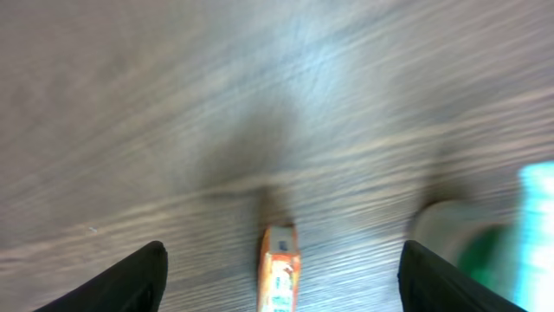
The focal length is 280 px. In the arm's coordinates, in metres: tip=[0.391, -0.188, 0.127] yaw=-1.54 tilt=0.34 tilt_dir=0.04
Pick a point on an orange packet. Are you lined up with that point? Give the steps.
Orange packet: at (280, 259)
Spot straight below the gripper: (276, 179)
Error right in the image: about 0.004 m
Error up in the image: about -0.043 m
Image right, in the arm's axes = (cos(yaw), sin(yaw)) = (cos(-1.54), sin(-1.54)) = (0.031, -1.000)
Image up, in the arm's axes = (-sin(yaw), cos(yaw)) = (1.000, 0.031)
Move = error right * image right + error up * image up = 0.004 * (0.031, -1.000) + (-0.043) * (1.000, 0.031) = (-0.043, -0.005) m
New position = tip + move = (0.391, -0.188) + (-0.043, -0.005) = (0.348, -0.193) m
Length of the move = sqrt((-0.043)^2 + (-0.005)^2) = 0.043 m
Lined up (within 0.02 m)? 0.043 >= 0.02, so no
